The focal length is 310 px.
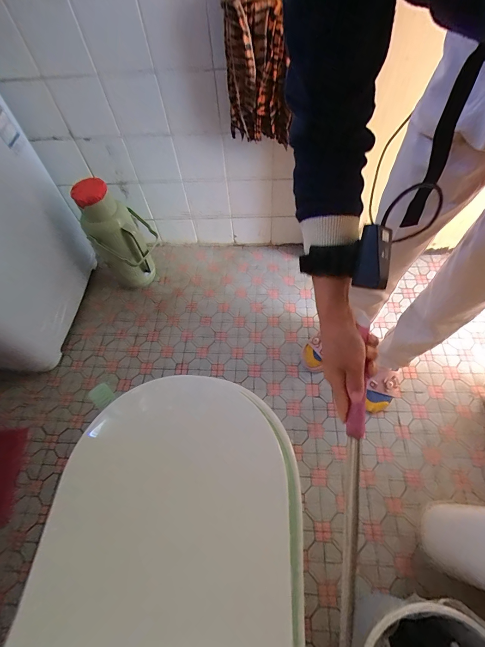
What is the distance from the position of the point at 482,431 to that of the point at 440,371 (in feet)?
0.611

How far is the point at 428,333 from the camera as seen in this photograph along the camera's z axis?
2.240 feet

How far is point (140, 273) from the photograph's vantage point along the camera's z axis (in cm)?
111.7

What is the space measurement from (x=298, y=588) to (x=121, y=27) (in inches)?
52.14

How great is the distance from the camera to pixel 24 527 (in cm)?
79.3

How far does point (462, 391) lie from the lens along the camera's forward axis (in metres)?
0.905

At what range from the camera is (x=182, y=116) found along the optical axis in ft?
2.806

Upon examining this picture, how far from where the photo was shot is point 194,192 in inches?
40.04

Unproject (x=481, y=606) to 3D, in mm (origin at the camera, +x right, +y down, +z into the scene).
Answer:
(509, 603, 652)

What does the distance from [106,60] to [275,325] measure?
0.886 meters

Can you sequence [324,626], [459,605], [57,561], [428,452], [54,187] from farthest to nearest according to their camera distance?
[54,187] > [428,452] > [324,626] > [459,605] > [57,561]

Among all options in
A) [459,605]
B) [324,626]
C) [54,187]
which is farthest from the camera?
[54,187]

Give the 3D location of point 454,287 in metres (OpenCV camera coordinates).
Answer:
(0.382, -0.065, 0.550)

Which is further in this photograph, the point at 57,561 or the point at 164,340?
the point at 164,340

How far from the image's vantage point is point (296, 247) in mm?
1206

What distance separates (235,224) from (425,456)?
97.3cm

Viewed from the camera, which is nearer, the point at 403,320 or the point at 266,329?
the point at 403,320

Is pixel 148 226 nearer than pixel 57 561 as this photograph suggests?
No

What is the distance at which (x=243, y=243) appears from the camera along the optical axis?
1.257 m

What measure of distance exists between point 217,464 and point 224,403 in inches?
4.01

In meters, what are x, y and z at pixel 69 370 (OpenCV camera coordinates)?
(-0.557, 0.153, 0.986)

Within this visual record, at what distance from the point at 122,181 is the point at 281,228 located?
58.7cm

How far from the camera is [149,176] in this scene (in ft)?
3.536
